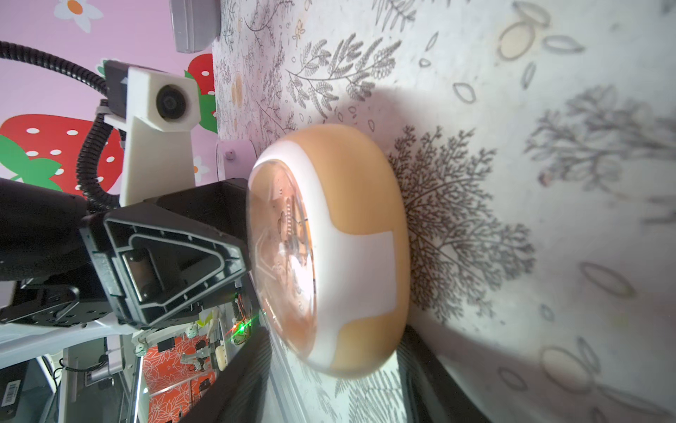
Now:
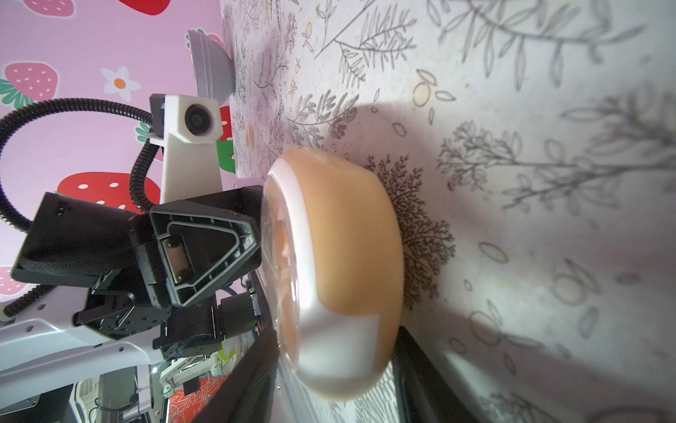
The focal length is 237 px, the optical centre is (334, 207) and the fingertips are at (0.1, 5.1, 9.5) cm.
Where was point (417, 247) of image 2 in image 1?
[468, 252]
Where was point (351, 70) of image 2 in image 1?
[393, 5]
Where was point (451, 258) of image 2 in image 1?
[525, 274]
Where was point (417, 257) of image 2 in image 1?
[466, 264]
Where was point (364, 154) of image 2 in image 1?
[400, 124]
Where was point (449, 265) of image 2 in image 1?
[519, 283]
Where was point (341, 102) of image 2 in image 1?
[370, 51]
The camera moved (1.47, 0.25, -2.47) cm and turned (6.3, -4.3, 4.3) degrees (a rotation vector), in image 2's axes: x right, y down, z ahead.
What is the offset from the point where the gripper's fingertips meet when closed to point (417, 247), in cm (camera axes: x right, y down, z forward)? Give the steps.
Same point in image 1: (468, 252)
Lens distortion: small
Corrected for the turn = (468, 252) rotated by (-6.3, 4.3, -4.3) degrees = (501, 271)
Disparity in x = 501 - 417 = 84 px
Pixels from centre = 501 - 334 = 167 px
Depth = (focal length * move right - pixels from centre * move ahead) / disparity = (237 * 1.47 - 167 * (-2.47)) / 84 = (348.39 - (-412.49)) / 84 = 760.88 / 84 = 9.1 cm
Right of the camera = (x - centre x) * depth / focal length = (417 - 334) * 9.1 / 237 = 3.2 cm
Down from the camera = (y - centre y) * depth / focal length = (247 - 207) * 9.1 / 237 = 1.5 cm
Offset = (right, down, depth) - fingertips = (3.2, 1.5, 9.1) - (0.1, 5.1, 9.5) = (3.1, -3.6, -0.4) cm
Would closing now pinch that exact spot? no
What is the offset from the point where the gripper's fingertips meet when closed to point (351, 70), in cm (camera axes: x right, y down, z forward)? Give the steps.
Same point in image 1: (393, 5)
Lens distortion: small
Corrected for the turn = (393, 5) rotated by (-6.3, 4.3, -4.3) degrees = (393, 39)
Disparity in x = 393 - 351 = 42 px
Pixels from centre = 393 - 334 = 59 px
Depth = (focal length * move right - pixels from centre * move ahead) / disparity = (237 * 1.47 - 59 * (-2.47)) / 42 = (348.39 - (-145.73)) / 42 = 494.12 / 42 = 11.8 cm
Right of the camera ≈ 0.9 cm
Down from the camera ≈ -6.4 cm
Offset = (right, down, depth) - fingertips = (0.9, -6.4, 11.8) - (0.1, 5.1, 9.5) = (0.8, -11.5, 2.3) cm
Would closing now pinch that exact spot? no
